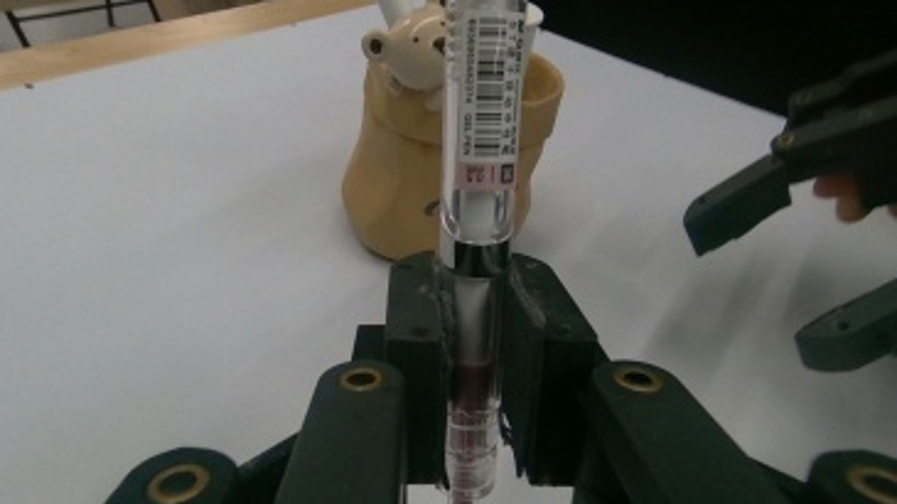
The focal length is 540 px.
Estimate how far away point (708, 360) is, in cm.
22.0
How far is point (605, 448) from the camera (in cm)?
6.6
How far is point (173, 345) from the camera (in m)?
0.190
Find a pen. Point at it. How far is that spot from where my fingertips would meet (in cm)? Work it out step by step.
Where the fingertips would meet: at (457, 299), depth ~ 11.2 cm
Pen: at (473, 121), depth ~ 8.1 cm
Forward = object depth - fingertip depth = 8.1 - 11.2 = -3.1 cm
Right of the fingertips ~ 0.0 cm
Down from the fingertips ~ -2.7 cm
Distance = sqrt(forward**2 + right**2 + down**2) = sqrt((-3.1)**2 + 0.0**2 + (-2.7)**2) = 4.1 cm
